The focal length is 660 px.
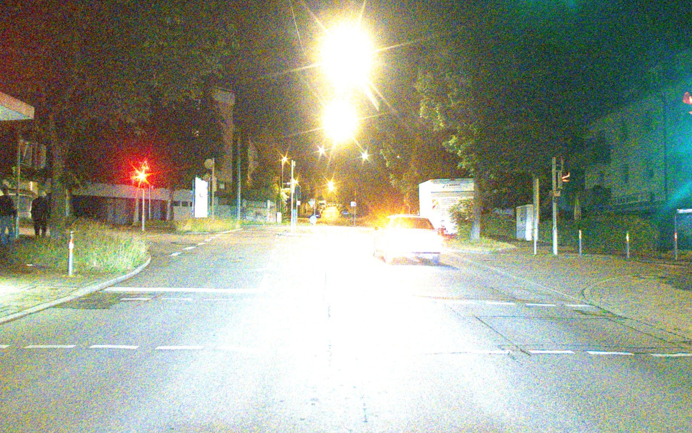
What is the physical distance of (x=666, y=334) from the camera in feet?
28.5

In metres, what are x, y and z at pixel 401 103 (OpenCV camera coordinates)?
(3.58, -6.97, 42.37)

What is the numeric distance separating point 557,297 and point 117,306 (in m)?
7.90

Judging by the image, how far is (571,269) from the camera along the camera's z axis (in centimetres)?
1748

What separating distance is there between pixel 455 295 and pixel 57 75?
11248mm

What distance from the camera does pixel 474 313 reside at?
10.2 meters

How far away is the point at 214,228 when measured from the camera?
3803cm

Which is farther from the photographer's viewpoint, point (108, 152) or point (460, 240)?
point (108, 152)

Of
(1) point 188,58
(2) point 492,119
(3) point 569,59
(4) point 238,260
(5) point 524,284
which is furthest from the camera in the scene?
(2) point 492,119

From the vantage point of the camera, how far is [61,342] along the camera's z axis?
7.58 meters

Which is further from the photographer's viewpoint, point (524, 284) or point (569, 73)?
point (569, 73)

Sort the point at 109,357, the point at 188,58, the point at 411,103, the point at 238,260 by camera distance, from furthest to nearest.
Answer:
the point at 411,103
the point at 188,58
the point at 238,260
the point at 109,357

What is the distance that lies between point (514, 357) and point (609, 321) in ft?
10.7

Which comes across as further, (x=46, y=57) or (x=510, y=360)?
(x=46, y=57)

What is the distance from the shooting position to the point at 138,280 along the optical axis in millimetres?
14318

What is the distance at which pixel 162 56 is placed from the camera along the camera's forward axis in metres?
19.5

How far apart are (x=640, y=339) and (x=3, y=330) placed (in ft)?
26.4

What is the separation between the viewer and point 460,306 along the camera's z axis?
10.9m

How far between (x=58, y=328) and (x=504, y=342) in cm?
575

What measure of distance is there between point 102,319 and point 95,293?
2.98 metres

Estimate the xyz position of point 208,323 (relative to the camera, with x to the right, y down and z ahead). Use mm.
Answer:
(-1871, 1389, 8958)

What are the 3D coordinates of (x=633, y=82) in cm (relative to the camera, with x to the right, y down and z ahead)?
(1978, -876, 4491)

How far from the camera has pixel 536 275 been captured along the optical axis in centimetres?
1642
